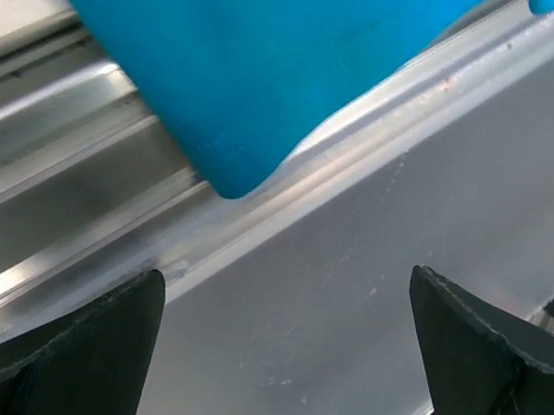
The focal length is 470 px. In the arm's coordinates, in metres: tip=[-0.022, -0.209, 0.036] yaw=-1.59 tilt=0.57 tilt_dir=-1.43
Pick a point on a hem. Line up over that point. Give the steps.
Hem: pixel (235, 170)
Spot straight below the gripper: (252, 227)
Offset right in the image ≈ -0.007 m
Offset up in the image ≈ 0.034 m
Image right, in the arm's axes = (cos(yaw), sin(yaw)) = (cos(-1.59), sin(-1.59)) = (-0.019, -1.000)
Image up, in the arm's axes = (-sin(yaw), cos(yaw)) = (1.000, -0.019)
Move = offset right * image right + offset up * image up = -0.007 * (-0.019, -1.000) + 0.034 * (1.000, -0.019) = (0.034, 0.006) m
Goal = tip + move = (-0.022, -0.209) + (0.034, 0.006) = (0.012, -0.203) m
Length of the move = sqrt(0.034^2 + 0.006^2) = 0.035 m
Already lined up (within 0.02 m)? 0.035 >= 0.02, so no
